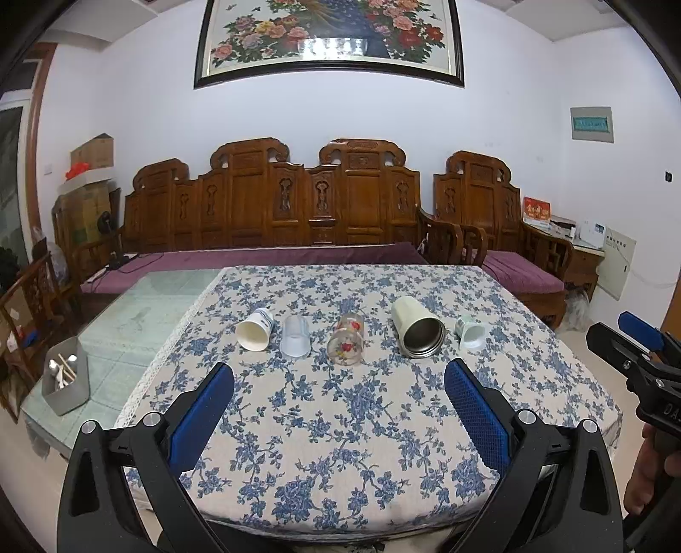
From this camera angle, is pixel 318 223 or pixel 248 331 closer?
pixel 248 331

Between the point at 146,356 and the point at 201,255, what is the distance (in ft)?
3.580

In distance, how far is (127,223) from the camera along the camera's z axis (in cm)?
144.6

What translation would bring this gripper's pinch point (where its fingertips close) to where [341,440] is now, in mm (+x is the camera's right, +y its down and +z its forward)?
(2, 180, 197)

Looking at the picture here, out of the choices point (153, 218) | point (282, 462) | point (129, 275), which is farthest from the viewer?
point (153, 218)

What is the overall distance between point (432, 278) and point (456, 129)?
1.244 metres

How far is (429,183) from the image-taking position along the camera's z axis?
5.006ft

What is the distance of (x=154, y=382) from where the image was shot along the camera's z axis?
1.280 feet

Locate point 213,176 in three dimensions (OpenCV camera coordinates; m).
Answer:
(-0.816, -0.722, 1.426)

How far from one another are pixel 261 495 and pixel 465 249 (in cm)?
124.3

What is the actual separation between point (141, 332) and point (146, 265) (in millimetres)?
1005

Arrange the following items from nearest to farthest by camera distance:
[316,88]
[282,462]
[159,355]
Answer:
[282,462], [159,355], [316,88]

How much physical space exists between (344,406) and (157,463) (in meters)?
0.372

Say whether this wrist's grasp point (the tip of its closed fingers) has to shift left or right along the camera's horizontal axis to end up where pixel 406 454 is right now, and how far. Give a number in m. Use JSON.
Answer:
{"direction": "right", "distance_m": 0.093}

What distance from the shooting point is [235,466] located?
10.79 inches

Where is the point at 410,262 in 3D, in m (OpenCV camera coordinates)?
(0.354, -0.134, 1.289)

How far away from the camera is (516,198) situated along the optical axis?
148.7 centimetres

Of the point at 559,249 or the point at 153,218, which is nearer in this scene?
the point at 559,249

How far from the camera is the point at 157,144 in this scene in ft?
4.325

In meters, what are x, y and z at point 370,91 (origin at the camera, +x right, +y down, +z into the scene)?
(0.189, -1.233, 1.280)

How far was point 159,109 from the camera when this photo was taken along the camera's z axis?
120.4 cm

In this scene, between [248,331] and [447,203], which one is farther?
[447,203]

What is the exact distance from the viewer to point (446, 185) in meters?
1.487

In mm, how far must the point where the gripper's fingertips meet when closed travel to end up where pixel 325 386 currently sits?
324

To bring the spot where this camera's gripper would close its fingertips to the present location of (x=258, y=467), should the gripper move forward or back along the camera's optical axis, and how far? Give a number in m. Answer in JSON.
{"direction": "forward", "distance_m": 0.148}

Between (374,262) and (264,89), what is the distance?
130.1 centimetres

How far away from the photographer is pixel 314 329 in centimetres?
57.7
